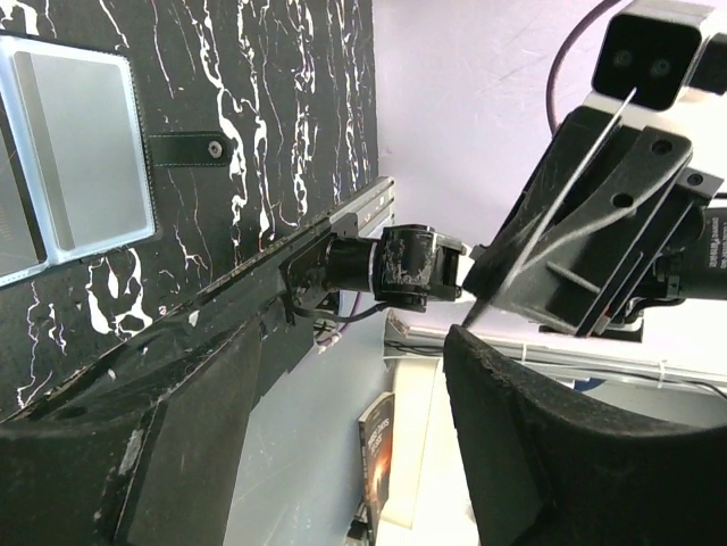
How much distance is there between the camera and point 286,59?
0.405 meters

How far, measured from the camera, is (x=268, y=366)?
16.45 inches

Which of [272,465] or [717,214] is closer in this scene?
[717,214]

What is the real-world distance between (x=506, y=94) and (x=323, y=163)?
320 millimetres

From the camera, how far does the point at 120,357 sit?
258 mm

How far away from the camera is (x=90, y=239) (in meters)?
0.221

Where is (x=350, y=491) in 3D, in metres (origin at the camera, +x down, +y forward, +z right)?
(0.339, 0.698, -0.008)

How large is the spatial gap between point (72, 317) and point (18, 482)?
8.06 inches

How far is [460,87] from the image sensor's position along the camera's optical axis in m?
0.655

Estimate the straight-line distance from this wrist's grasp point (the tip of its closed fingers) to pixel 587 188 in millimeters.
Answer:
145

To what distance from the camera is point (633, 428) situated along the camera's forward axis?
0.064 metres

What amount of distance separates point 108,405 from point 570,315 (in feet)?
0.653

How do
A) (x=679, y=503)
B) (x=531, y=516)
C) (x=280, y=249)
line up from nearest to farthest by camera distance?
(x=679, y=503) < (x=531, y=516) < (x=280, y=249)

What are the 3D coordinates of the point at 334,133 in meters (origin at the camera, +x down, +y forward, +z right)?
(-0.168, 0.524, -0.024)

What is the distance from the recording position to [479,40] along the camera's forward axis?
62.3 centimetres

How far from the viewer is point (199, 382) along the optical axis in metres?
0.095

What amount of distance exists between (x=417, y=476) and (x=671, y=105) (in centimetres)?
75.6

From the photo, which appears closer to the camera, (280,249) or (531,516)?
(531,516)

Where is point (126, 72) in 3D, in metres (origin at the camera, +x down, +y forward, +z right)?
(-0.107, 0.231, -0.120)

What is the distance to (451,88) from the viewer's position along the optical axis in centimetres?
65.9

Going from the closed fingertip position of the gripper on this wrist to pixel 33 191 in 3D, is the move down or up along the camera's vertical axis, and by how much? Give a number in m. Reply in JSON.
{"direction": "up", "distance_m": 0.055}

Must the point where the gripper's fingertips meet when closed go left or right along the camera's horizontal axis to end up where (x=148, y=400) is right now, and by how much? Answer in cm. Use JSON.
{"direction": "left", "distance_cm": 3.6}

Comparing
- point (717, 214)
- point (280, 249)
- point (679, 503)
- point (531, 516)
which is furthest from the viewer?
point (280, 249)

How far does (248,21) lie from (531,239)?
29.3 centimetres

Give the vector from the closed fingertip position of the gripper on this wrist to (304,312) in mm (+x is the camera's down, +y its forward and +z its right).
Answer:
(19, 317, -51)

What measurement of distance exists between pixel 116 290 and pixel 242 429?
0.161m
